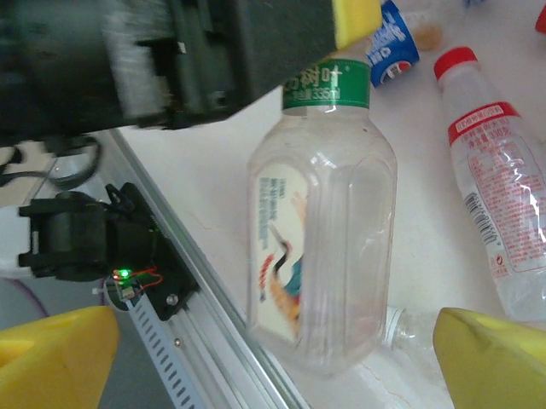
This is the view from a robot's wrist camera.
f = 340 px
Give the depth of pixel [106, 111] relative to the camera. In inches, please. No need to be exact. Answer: Roughly 5 in.
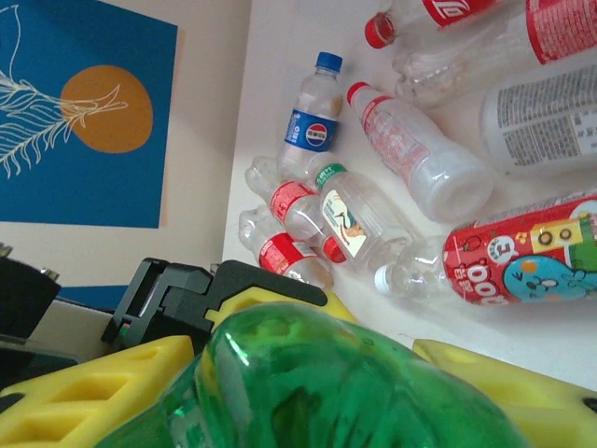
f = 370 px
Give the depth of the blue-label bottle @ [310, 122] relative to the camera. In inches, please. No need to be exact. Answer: Roughly 17 in.
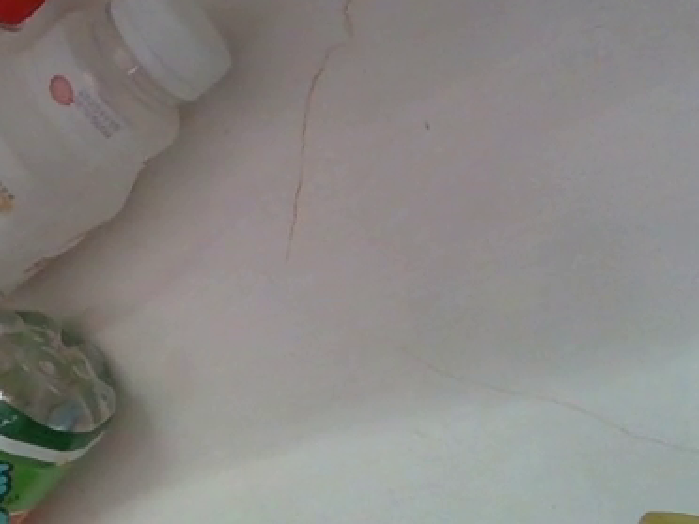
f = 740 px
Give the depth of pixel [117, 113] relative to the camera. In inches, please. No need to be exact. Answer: Roughly 9 in.
